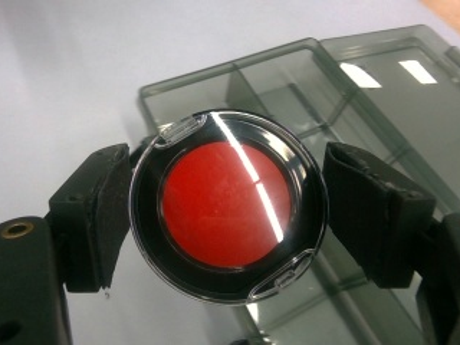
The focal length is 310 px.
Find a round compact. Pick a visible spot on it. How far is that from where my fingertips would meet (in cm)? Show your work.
Where the fingertips would meet: at (228, 190), depth ≈ 11.2 cm
Round compact: at (226, 206), depth ≈ 8.4 cm
Ahead = object depth - fingertip depth = 8.4 - 11.2 = -2.8 cm
Right of the fingertips ≈ -0.3 cm
Down from the fingertips ≈ 0.3 cm
Total distance = √(ahead² + right² + down²) = √((-2.8)² + (-0.3)² + 0.3²) = 2.8 cm
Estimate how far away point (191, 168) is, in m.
0.09
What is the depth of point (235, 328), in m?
0.16
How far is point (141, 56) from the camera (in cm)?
25.4
